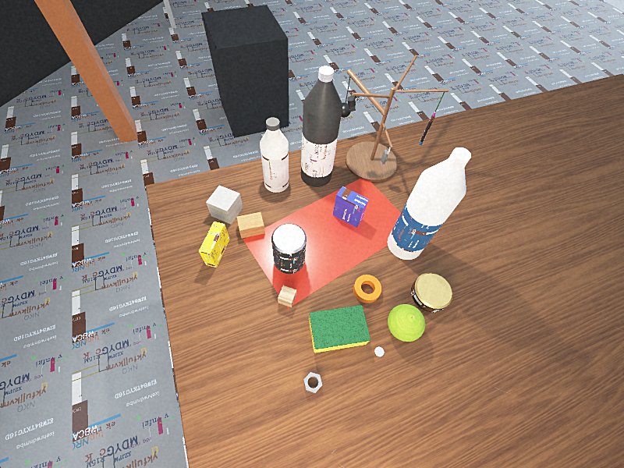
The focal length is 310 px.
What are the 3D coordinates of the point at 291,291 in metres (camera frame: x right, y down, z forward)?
(-0.045, 0.124, 0.671)

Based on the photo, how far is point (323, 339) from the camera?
0.615 metres

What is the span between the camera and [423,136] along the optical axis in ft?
2.651

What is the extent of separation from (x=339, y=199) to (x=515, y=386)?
0.536 meters

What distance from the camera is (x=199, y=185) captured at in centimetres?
84.8

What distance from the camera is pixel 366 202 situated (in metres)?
0.739

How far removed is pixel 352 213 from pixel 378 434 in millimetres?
465

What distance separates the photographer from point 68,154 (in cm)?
193.0

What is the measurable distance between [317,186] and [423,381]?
53.3 cm

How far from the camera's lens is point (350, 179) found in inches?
34.97

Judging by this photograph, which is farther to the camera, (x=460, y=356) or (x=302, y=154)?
(x=302, y=154)

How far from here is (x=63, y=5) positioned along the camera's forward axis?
53.91 inches

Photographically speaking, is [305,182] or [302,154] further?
[305,182]

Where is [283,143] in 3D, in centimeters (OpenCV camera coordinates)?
(-6.7, -21.3, 72.7)

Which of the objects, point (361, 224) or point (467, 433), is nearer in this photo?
point (467, 433)

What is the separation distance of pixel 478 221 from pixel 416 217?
1.033ft

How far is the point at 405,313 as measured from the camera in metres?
0.624
